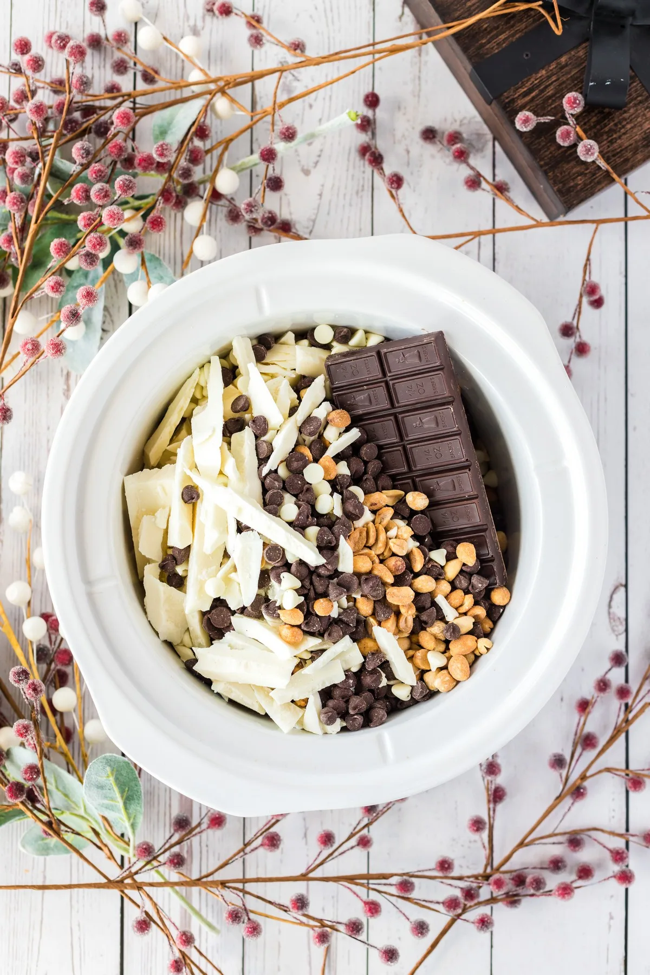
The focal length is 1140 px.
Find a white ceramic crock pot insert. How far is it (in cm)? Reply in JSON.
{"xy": [526, 473], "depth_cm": 57.0}
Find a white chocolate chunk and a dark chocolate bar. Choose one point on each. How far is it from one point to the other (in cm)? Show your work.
White chocolate chunk: at (209, 424), depth ≈ 57.3 cm
Dark chocolate bar: at (421, 435), depth ≈ 58.4 cm
Offset in the image plane ≈ 10.7 cm
Depth offset = 58.4 - 57.3 = 1.1 cm
Distance = √(offset in the image plane² + depth offset²) = √(10.7² + 1.1²) = 10.8 cm
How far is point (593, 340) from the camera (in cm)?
68.0
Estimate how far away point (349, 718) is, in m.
0.573
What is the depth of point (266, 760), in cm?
55.0
